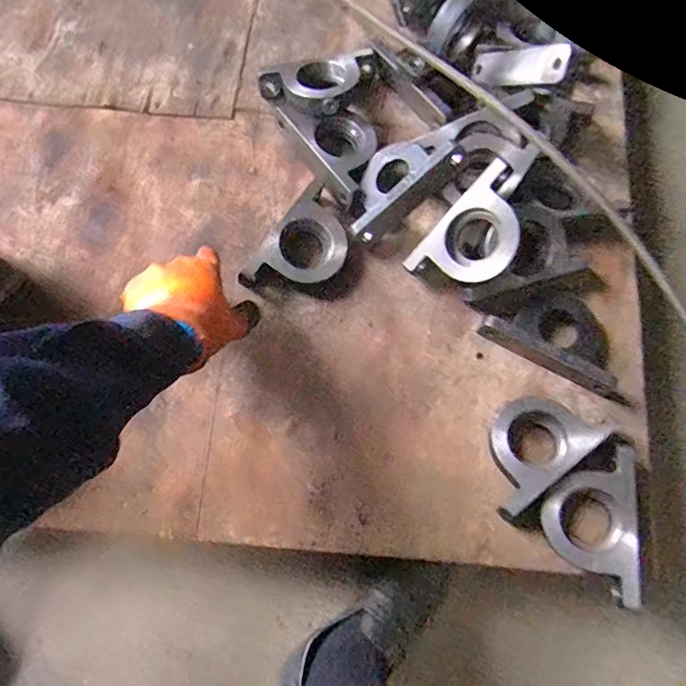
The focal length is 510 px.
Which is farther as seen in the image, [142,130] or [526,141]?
[142,130]

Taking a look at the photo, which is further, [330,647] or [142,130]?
[142,130]

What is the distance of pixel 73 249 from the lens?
615 mm

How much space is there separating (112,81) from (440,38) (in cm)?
42.7

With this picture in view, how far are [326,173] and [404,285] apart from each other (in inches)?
6.56

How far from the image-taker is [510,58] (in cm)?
61.8

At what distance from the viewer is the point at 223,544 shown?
0.530 meters

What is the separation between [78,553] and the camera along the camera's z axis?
493mm

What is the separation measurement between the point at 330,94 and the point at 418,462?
17.65 inches

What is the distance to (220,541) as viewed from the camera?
1.737 ft

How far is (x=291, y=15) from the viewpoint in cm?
70.6

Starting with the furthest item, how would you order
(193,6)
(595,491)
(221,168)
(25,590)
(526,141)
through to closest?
(193,6), (221,168), (526,141), (595,491), (25,590)

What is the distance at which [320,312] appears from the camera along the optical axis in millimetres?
603

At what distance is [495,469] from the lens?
553 mm

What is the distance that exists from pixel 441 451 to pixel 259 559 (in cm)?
22.6

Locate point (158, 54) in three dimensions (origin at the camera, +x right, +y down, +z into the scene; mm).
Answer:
(-247, -387, 685)

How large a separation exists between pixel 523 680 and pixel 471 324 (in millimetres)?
432

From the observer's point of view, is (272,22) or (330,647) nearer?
(330,647)

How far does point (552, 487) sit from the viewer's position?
52.1cm

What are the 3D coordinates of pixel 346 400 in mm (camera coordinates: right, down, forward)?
(4, 64, 573)

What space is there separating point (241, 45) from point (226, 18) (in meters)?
0.048

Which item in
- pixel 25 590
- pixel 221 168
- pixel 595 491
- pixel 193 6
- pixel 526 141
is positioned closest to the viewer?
pixel 25 590

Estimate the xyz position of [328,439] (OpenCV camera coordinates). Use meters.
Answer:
(-0.016, 0.106, 0.561)
